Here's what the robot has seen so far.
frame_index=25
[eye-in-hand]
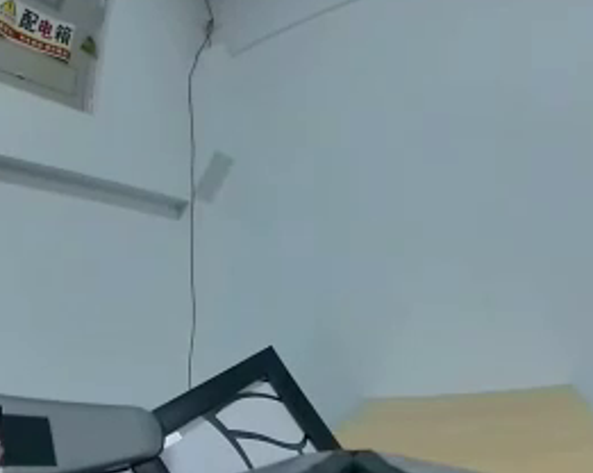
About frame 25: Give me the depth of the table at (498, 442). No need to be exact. 49cm
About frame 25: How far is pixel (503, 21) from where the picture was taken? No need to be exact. 90cm
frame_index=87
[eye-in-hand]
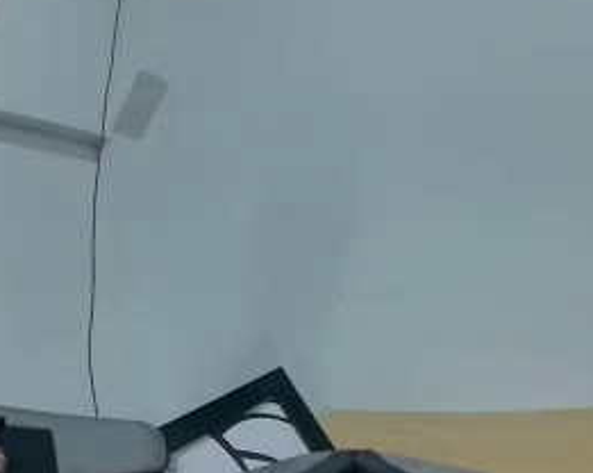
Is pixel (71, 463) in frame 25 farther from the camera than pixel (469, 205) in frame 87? no
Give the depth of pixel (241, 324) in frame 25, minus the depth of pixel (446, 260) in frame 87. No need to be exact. 62cm
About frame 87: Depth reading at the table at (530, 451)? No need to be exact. 36cm
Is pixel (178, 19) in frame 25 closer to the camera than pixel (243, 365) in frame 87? no
